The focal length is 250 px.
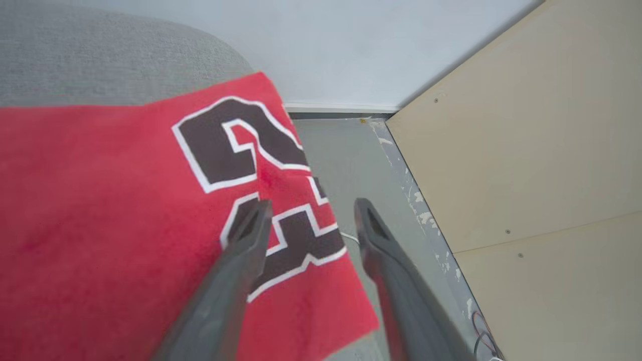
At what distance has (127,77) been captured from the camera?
16.6 cm

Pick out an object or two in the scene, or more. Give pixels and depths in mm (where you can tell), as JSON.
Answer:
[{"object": "beige panel", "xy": [526, 150], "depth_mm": 535}, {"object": "grey floor", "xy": [351, 165]}, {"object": "pale white wall", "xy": [376, 44]}]

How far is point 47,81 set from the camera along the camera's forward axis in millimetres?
135

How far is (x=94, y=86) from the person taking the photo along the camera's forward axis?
0.492ft

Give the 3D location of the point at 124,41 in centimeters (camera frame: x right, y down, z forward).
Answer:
(-14.7, -11.8, 17.8)

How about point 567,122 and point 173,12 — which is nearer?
point 173,12

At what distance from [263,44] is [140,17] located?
0.24 m

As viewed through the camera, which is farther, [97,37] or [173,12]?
[173,12]

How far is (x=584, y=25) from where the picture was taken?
0.44 m

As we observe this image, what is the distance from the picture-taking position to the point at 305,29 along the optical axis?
42.1 cm

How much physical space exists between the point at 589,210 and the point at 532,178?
0.380ft

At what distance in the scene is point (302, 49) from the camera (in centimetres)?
45.5

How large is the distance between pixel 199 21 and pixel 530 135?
66.5 centimetres

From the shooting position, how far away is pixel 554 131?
494mm

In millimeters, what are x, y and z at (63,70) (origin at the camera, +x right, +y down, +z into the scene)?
(-157, -79, 143)

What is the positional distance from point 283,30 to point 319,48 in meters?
0.09

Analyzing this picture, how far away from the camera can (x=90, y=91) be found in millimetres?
147

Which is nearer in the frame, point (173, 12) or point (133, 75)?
point (133, 75)
